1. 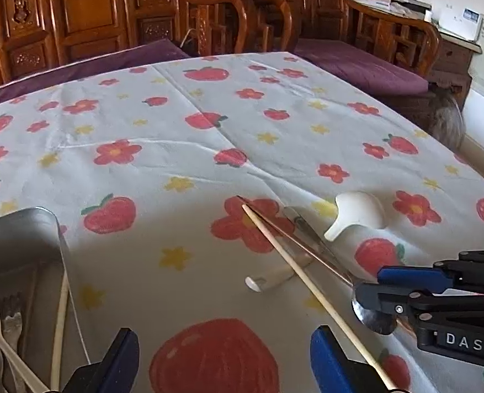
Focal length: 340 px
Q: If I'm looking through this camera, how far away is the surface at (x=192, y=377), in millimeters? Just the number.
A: 180
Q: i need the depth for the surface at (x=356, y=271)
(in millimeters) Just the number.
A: 255
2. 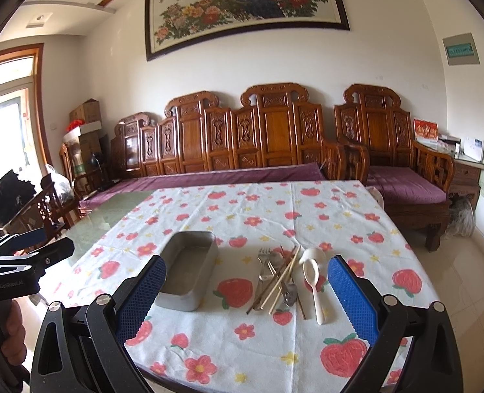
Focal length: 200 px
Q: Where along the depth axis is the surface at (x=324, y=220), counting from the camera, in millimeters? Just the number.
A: 564
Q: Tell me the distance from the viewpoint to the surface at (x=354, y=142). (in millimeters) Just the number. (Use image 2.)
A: 1271
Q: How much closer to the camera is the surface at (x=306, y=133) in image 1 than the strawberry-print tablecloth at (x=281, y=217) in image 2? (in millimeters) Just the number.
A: 192
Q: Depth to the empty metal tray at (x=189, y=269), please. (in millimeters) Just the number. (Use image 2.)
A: 450
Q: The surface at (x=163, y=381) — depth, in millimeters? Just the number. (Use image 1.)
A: 176
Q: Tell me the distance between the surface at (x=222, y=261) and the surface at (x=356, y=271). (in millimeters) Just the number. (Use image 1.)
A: 107
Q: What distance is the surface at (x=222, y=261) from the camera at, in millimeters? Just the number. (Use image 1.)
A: 254
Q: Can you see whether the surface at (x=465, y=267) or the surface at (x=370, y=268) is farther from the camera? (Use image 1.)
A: surface at (x=370, y=268)
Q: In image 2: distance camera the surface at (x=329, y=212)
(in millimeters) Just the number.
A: 605
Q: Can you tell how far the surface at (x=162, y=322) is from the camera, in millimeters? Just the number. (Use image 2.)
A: 310
